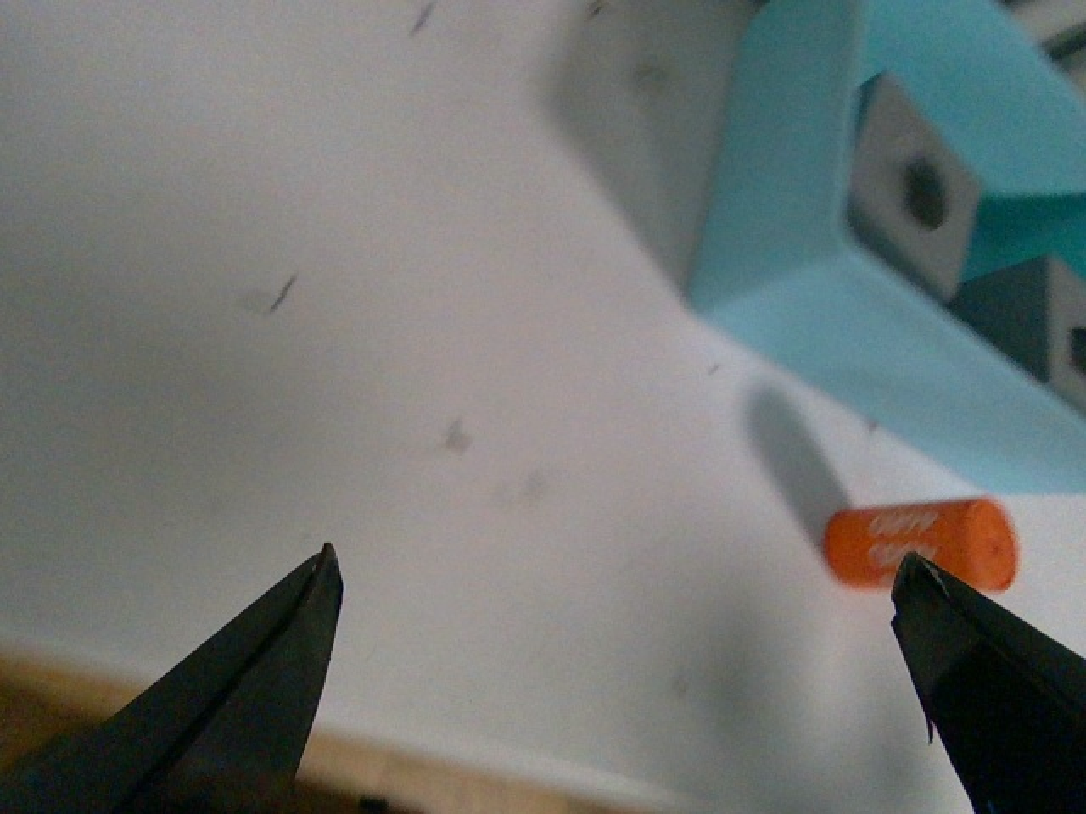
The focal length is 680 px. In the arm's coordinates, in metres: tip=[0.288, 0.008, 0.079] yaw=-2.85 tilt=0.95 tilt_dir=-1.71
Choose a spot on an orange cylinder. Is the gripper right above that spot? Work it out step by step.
Orange cylinder: at (968, 535)
Where the gripper would land: (319, 595)
Error right in the picture: about 0.264 m
Error up in the picture: about 0.034 m
Picture right, in the arm's axes = (cos(yaw), sin(yaw)) = (cos(-2.85), sin(-2.85)) = (-0.958, -0.287)
Picture up, in the arm's axes = (-sin(yaw), cos(yaw)) = (0.287, -0.958)
Move = error right * picture right + error up * picture up = 0.264 * (-0.958, -0.287) + 0.034 * (0.287, -0.958) = (-0.243, -0.108) m
Target = tip + move = (0.288, 0.008) + (-0.243, -0.108) = (0.045, -0.100) m
Distance to move = sqrt((-0.243)^2 + (-0.108)^2) = 0.266 m
Lined up (within 0.02 m)? 0.266 >= 0.02, so no
